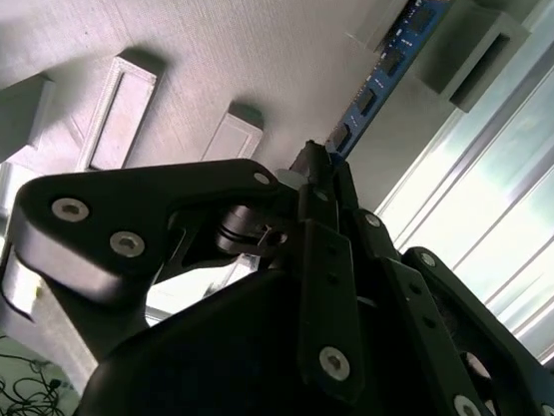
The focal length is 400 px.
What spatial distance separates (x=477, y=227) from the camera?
0.710 ft

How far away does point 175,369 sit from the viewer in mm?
62

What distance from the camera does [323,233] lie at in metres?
0.101

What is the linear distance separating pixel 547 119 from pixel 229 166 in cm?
16.3

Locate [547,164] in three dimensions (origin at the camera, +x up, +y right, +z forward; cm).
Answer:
(2.3, 13.9, 19.6)

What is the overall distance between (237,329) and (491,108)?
167 millimetres

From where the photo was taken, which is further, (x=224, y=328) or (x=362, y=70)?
(x=362, y=70)

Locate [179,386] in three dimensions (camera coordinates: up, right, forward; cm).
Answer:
(-2.7, -1.5, 6.0)

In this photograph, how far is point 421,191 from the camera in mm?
203

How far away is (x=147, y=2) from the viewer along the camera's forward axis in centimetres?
15.1

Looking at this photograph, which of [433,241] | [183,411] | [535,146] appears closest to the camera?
[183,411]

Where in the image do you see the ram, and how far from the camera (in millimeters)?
(397, 50), 139 millimeters

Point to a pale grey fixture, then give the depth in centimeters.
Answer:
(121, 116), 16.4 centimeters

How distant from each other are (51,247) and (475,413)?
7.9 cm

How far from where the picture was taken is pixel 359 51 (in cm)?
16.1

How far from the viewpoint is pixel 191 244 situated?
107 mm

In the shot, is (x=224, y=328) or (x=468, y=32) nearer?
(x=224, y=328)

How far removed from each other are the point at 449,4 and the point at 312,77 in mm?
60

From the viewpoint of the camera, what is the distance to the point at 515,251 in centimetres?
22.6
